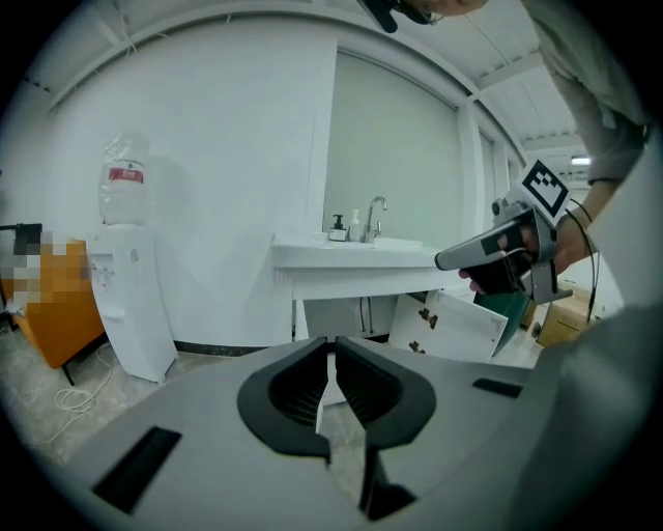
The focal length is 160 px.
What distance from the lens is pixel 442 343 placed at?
0.505 m

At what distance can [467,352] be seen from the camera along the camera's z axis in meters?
0.399

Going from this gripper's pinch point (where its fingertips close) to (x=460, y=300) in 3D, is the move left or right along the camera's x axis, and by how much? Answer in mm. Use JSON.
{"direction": "right", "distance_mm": 452}

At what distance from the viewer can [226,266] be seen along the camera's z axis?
29.74 inches

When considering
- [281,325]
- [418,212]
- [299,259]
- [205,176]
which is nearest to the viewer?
[299,259]

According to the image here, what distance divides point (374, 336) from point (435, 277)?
75.1 centimetres

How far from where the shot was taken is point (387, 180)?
1.063 meters

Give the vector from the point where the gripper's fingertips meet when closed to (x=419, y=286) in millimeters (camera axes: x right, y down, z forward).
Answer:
(302, 24, 398)

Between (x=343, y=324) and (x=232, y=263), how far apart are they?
2.540ft

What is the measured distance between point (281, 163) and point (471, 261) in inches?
35.43

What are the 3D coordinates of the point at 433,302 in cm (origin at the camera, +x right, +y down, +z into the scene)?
(42.8, 15.7, 58.0)

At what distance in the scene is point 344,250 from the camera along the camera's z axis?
0.365 m

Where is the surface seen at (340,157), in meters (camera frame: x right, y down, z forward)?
(0.061, -0.731, 0.938)

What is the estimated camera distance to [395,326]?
82.9cm

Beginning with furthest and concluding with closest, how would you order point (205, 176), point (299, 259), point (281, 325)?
1. point (205, 176)
2. point (281, 325)
3. point (299, 259)

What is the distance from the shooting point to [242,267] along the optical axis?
30.80 inches

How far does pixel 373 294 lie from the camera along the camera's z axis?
0.455 m

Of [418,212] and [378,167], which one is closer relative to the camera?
[378,167]

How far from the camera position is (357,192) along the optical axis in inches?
40.25

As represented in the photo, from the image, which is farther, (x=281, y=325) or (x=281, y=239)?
(x=281, y=239)

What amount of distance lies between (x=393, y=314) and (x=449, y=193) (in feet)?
4.284

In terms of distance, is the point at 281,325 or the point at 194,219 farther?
the point at 194,219

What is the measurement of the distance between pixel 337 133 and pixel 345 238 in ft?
2.525

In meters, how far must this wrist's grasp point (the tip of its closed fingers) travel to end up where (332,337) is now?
1.009

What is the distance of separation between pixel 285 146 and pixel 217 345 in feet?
4.135

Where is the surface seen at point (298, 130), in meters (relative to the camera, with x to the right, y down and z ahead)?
(-0.181, -0.753, 0.707)

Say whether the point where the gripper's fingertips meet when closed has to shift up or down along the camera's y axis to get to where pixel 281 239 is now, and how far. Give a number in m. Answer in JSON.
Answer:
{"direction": "up", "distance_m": 0.186}
